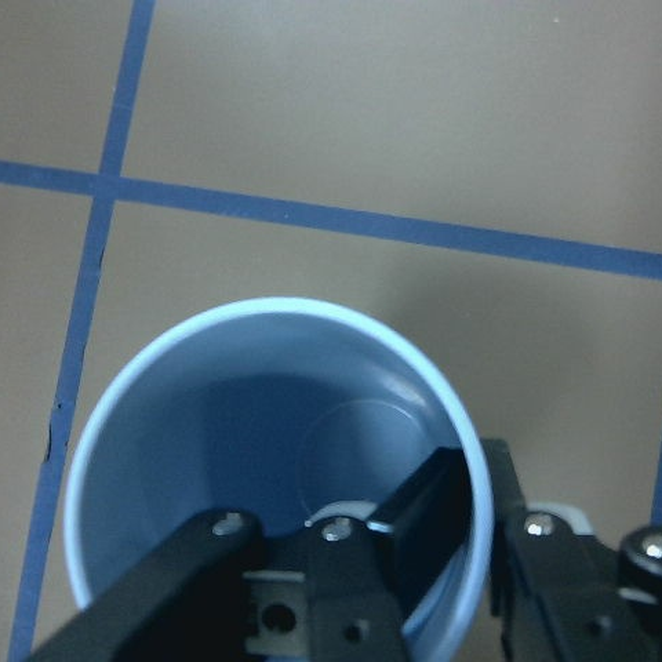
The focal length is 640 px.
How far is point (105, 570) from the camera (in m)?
0.140
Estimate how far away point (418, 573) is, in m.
0.121
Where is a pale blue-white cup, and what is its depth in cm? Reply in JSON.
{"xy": [277, 410], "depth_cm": 19.8}
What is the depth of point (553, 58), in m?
0.253
